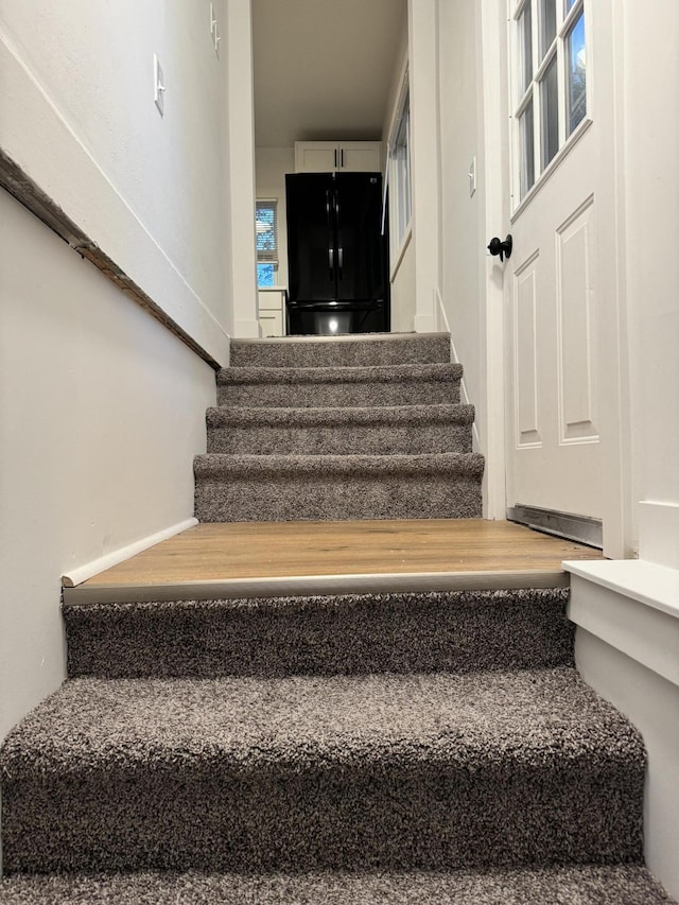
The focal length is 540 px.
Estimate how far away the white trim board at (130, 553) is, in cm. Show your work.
Endpoints: (61, 585), (198, 520)
True size ≈ 27.7 cm
Size in pixels = √((198 - 61)² + (585 - 520)²) = 152 px
Distance from the camera = focal length × true size / size in pixels = 540 × 27.7 / 152 = 98.4 cm
